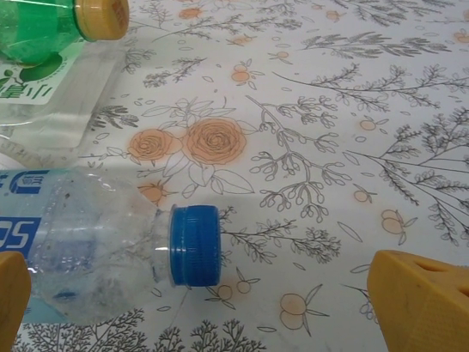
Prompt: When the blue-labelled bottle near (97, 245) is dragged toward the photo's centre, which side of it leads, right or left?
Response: right

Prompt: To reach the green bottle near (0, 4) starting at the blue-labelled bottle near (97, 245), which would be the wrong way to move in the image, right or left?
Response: right

